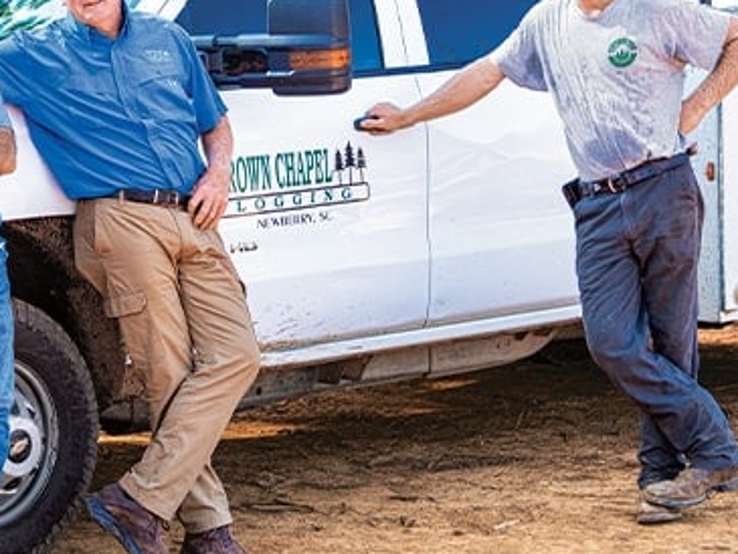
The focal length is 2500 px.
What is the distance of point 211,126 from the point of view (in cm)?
704

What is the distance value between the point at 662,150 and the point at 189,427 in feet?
5.74

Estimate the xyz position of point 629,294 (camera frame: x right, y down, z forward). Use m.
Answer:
(0.80, 0.05, 7.69)

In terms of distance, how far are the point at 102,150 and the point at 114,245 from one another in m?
0.27

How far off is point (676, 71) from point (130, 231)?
72.6 inches

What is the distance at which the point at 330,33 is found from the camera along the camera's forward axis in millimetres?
7220

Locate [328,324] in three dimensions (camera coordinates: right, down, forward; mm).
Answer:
(-125, 147, 7766)

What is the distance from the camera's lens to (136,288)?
694 centimetres

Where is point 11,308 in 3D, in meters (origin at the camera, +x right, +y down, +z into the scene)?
(-0.95, 0.08, 6.61)

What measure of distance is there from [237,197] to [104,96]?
69 cm

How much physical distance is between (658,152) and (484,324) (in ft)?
3.26

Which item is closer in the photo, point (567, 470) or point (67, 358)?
point (67, 358)

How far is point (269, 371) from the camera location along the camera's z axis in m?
7.90

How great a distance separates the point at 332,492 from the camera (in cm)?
828

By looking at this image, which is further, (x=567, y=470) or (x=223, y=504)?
(x=567, y=470)

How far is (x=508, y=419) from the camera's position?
32.3ft

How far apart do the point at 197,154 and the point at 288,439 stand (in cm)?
256

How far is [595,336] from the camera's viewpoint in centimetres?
773

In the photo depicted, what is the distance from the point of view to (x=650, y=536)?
7480mm

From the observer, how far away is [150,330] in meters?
6.95
